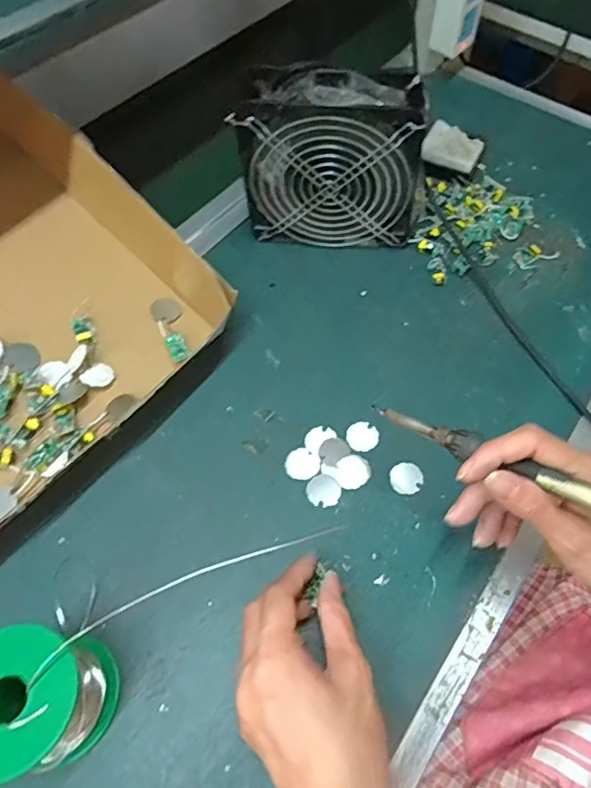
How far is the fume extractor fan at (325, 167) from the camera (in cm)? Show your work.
Edges: (224, 121), (427, 121)
Real span: about 18.1 cm
Span in the image = 427 - 224 = 203 px
Focal length: about 550 px
Depth = focal length * real span / span in the image = 550 * 18.1 / 203 = 49.0 cm
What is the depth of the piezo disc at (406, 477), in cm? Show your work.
Edges: (389, 478), (424, 478)
Real span: about 2.7 cm
Span in the image = 424 - 389 = 35 px
Depth = focal length * real span / span in the image = 550 * 2.7 / 35 = 42.4 cm
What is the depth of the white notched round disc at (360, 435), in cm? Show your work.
Edges: (345, 437), (379, 437)
Real span: about 2.7 cm
Span in the image = 379 - 345 = 34 px
Depth = focal length * real span / span in the image = 550 * 2.7 / 34 = 43.7 cm
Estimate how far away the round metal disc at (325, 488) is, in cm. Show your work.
Edges: (305, 490), (341, 490)
Real span: about 2.7 cm
Span in the image = 341 - 305 = 36 px
Depth = focal length * real span / span in the image = 550 * 2.7 / 36 = 41.2 cm
